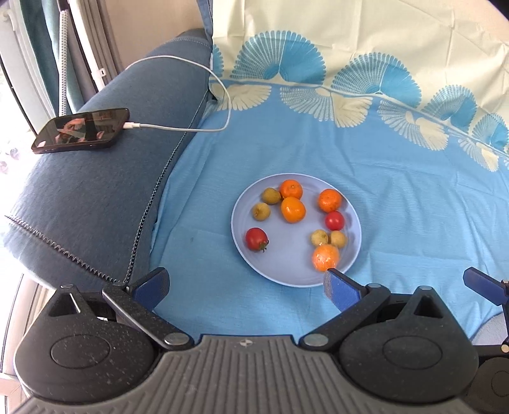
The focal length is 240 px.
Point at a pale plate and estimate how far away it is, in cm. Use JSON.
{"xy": [243, 255], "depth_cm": 30.2}
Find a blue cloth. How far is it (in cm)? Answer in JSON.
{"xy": [398, 197], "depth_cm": 39.0}
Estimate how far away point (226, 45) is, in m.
0.51
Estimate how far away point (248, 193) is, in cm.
37.0
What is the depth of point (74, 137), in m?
0.24
